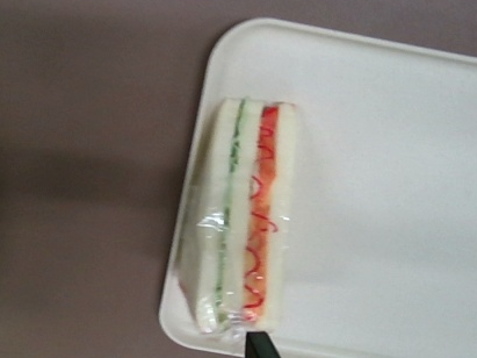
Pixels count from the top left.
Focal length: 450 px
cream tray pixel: (x=402, y=187)
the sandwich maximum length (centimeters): 15.1
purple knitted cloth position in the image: Not visible
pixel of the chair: Not in the image
